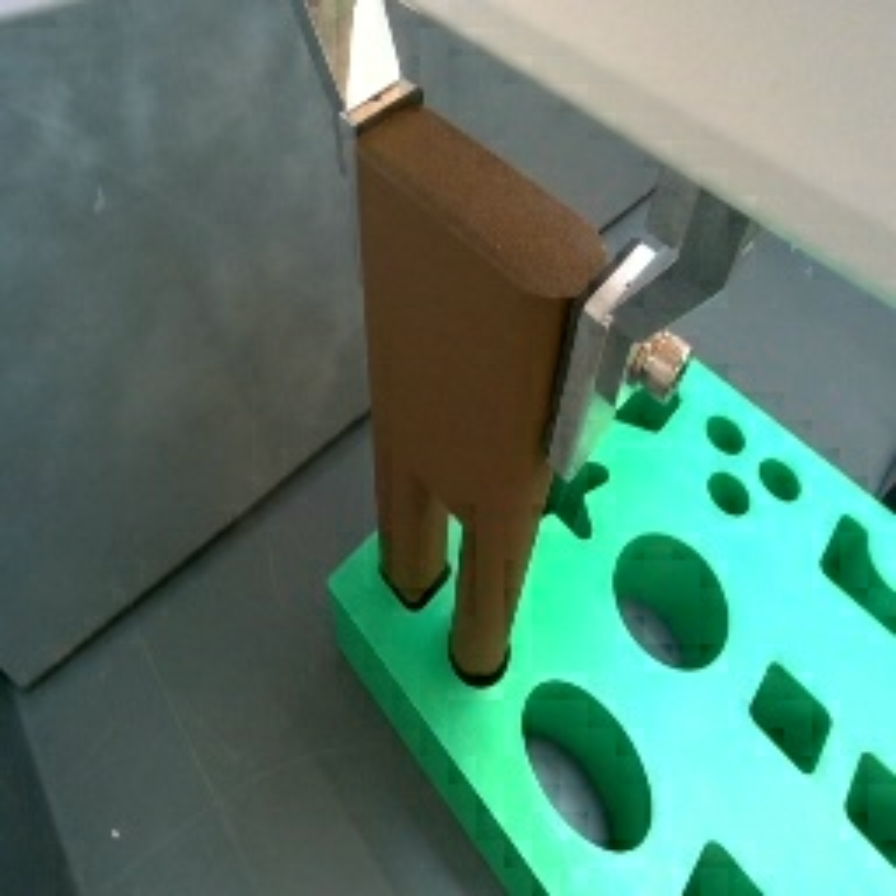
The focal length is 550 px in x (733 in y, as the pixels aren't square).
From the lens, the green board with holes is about 23.0cm away.
